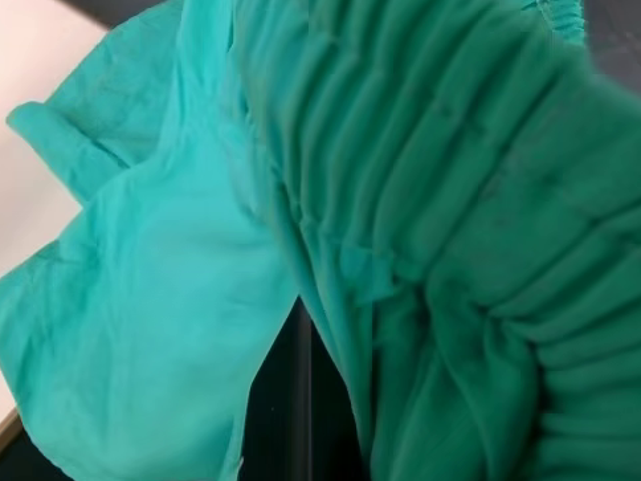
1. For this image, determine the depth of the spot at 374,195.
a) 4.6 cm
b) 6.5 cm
b) 6.5 cm
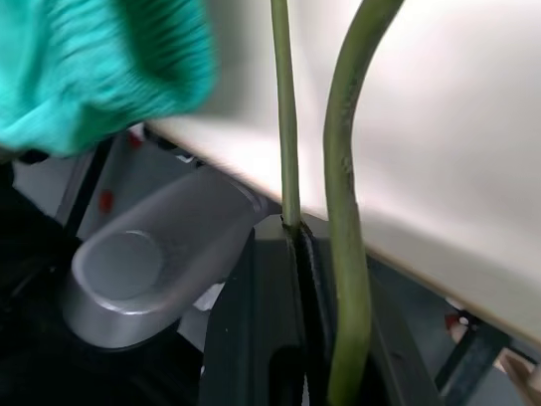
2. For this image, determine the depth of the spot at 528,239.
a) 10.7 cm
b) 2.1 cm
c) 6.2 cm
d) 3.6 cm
a) 10.7 cm
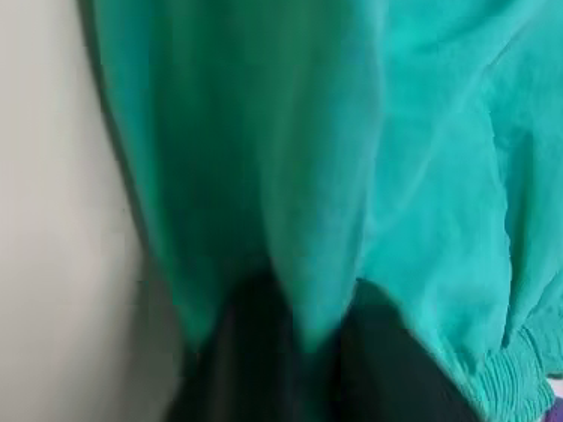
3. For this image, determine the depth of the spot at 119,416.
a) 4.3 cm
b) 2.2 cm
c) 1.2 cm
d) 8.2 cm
d) 8.2 cm
